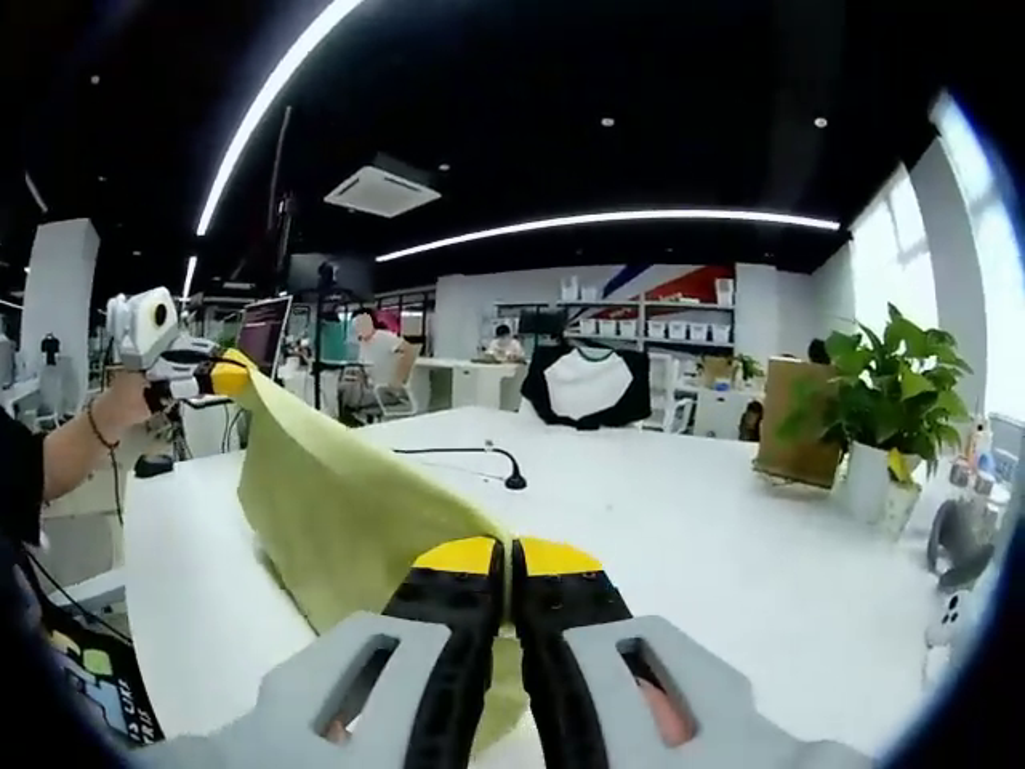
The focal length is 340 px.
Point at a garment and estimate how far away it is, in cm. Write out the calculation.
Position in the image: (574, 391)
Endpoints: (524, 382), (649, 393)
Size in the image = √((649 - 524)² + (393 - 382)²) = 125 px
True size ≈ 45.2 cm
Distance from the camera = focal length × true size / size in the image = 340 × 45.2 / 125 = 122.9 cm
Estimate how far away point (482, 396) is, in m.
3.73
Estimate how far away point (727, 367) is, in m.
2.49
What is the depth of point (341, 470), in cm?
15.8
